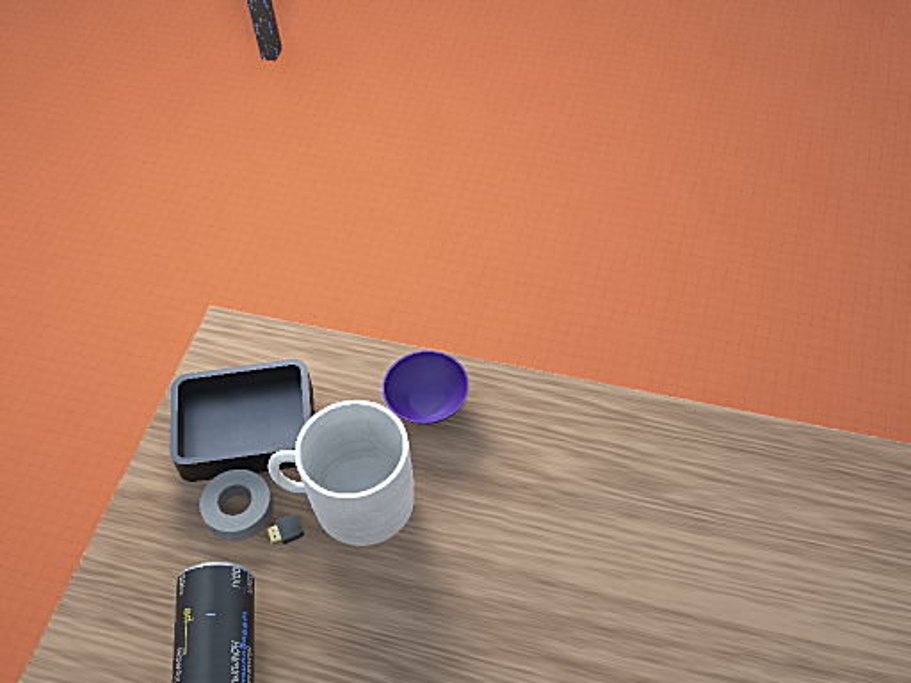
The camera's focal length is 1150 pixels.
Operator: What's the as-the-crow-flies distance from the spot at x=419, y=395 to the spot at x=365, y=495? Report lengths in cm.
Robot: about 19.0 centimetres
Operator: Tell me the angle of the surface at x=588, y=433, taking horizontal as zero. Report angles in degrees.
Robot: about 0 degrees
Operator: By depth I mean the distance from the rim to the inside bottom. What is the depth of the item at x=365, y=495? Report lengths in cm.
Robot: about 8.9 centimetres
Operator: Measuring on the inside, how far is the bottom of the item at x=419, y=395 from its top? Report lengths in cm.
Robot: about 2.5 centimetres
